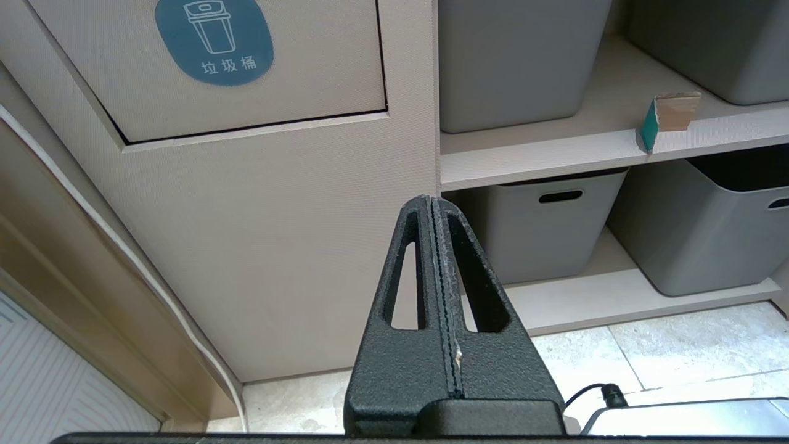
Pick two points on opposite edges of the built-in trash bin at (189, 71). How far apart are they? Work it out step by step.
Real span ≈ 29.7 cm
Edges: (79, 71), (382, 71)
Span in pixels = 382 - 79 = 303 px
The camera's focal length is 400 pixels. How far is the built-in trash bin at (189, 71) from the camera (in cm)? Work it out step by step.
Depth = focal length · real span / span in pixels = 400 · 29.7 / 303 = 39.2 cm
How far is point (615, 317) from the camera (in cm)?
82.6
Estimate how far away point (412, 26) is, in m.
0.39
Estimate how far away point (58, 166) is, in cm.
42.5
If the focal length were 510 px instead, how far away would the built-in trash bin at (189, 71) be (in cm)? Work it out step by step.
Depth = focal length · real span / span in pixels = 510 · 29.7 / 303 = 50.0 cm
